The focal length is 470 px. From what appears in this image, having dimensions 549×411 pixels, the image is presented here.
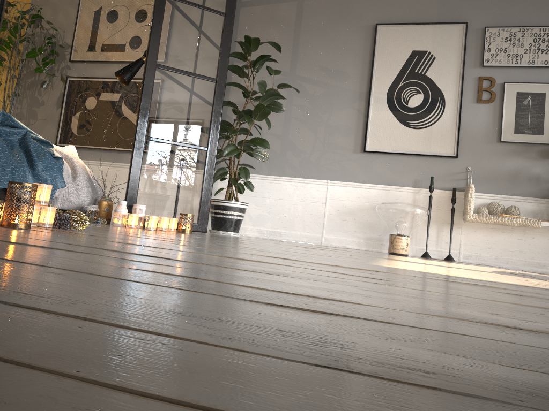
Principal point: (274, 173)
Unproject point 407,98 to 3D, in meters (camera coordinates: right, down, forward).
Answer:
(1.20, -0.68, 4.30)

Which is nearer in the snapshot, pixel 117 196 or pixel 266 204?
pixel 266 204

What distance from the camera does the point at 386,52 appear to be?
14.5 ft

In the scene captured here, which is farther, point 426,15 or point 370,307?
point 426,15

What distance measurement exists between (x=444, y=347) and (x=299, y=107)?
4.07m

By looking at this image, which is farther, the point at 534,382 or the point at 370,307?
the point at 370,307

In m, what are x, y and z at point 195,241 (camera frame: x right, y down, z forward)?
(-0.42, 0.36, 2.53)

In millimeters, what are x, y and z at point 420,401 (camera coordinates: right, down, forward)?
(124, 194, 403)

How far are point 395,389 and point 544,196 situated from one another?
4.07 metres

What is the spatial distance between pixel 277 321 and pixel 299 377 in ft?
0.79

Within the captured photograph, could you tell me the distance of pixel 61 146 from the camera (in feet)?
17.4

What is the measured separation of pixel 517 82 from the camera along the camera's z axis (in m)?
4.05

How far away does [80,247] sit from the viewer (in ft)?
4.75

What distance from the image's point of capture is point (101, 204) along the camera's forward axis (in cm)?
343

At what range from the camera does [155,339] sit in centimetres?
51

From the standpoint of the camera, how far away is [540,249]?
3856 mm

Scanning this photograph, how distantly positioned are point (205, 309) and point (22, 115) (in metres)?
5.69

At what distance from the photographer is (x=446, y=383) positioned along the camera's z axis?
18.0 inches

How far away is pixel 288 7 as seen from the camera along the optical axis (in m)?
4.78

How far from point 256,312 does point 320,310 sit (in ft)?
0.43

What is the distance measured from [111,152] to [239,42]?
2032 mm

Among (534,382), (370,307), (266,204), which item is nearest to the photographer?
(534,382)

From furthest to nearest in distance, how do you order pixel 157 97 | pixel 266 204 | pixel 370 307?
pixel 266 204 → pixel 157 97 → pixel 370 307
